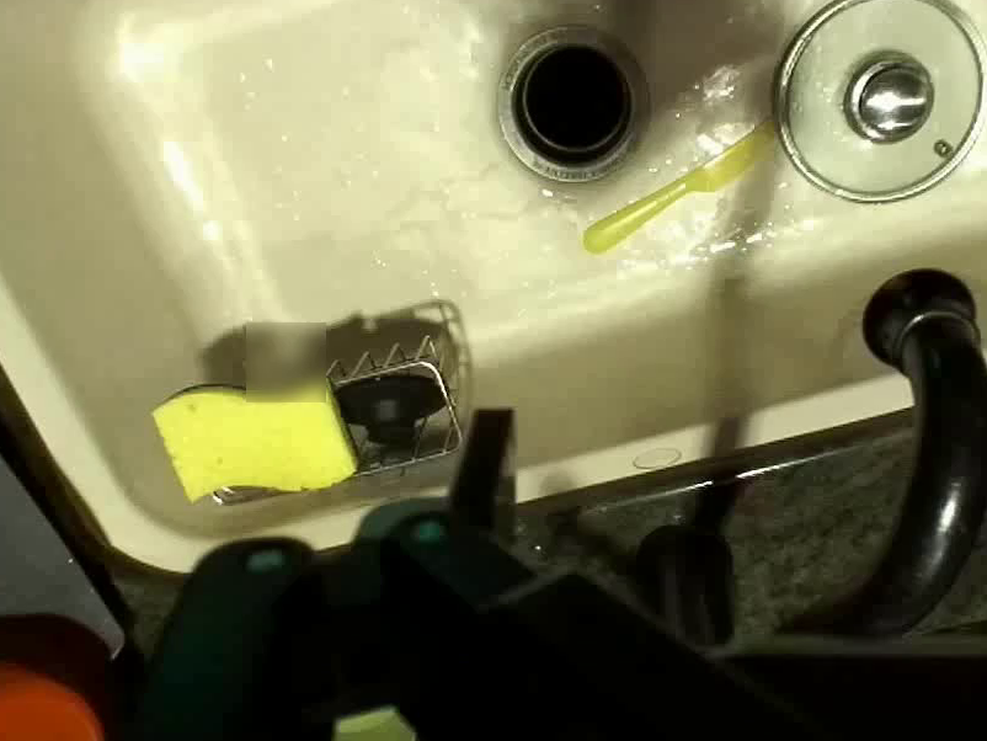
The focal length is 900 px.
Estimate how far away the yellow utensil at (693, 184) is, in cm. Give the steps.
Physical span ≈ 16.5 cm
Endpoints: (584, 249), (773, 138)
Span in the image = √((773 − 584)² + (249 − 138)²) = 219 px
Distance = focal length × physical span ÷ span in the image = 900 × 16.5 ÷ 219 = 67.8 cm
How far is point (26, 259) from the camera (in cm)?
55.7
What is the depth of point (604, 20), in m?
0.65
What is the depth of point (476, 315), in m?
0.73
